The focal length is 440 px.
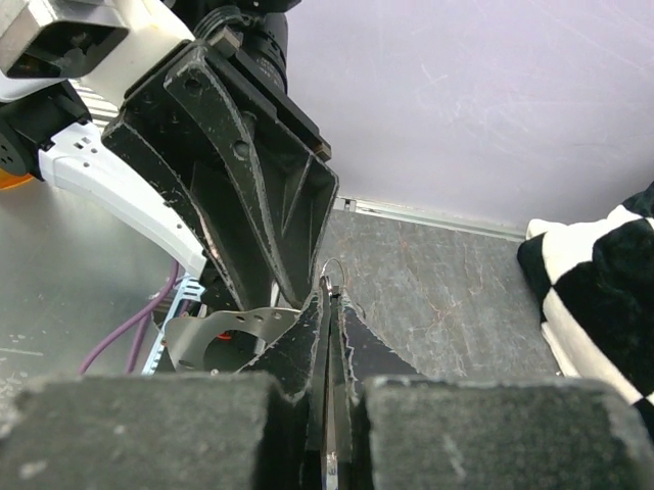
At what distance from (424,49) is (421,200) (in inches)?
10.49

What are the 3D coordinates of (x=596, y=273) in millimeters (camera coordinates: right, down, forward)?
(316, 33, 508)

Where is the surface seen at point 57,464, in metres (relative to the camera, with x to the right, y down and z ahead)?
(-0.018, 0.015, 0.030)

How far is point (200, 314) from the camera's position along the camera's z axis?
0.557 metres

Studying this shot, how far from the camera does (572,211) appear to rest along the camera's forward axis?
752mm

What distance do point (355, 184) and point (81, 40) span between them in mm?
615

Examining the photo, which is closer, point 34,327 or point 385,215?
point 34,327

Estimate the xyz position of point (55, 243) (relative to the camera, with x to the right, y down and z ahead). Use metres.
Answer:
(-0.367, -0.002, 0.603)

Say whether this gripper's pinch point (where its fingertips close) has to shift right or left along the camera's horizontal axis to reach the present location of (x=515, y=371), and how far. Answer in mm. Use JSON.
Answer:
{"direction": "right", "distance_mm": 240}

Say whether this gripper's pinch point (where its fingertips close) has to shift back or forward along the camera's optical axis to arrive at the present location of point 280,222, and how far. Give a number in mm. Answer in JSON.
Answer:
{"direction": "forward", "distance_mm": 67}

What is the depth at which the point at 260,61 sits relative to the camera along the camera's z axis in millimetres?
244

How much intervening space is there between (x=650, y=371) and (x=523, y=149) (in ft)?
1.191

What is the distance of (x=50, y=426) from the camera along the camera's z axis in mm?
31

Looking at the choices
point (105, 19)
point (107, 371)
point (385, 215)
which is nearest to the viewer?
point (105, 19)

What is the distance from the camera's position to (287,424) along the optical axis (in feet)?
0.145

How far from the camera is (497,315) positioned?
2.009 ft

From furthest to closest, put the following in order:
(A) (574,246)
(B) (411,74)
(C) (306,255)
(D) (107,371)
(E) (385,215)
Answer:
(E) (385,215) → (B) (411,74) → (A) (574,246) → (D) (107,371) → (C) (306,255)

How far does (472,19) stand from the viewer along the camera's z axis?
55.5cm

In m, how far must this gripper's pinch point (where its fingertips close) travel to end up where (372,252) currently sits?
0.519

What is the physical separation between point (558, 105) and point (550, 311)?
0.294 m

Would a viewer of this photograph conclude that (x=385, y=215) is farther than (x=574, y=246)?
Yes

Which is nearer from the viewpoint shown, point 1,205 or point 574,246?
point 574,246

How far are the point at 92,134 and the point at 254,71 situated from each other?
0.313m

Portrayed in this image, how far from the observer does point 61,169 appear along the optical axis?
17.11 inches

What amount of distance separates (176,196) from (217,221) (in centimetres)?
2.4

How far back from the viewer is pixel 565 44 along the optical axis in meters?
0.560

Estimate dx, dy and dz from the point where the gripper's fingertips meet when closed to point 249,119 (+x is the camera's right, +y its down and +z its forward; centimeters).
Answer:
(-3.8, -7.6, 6.0)
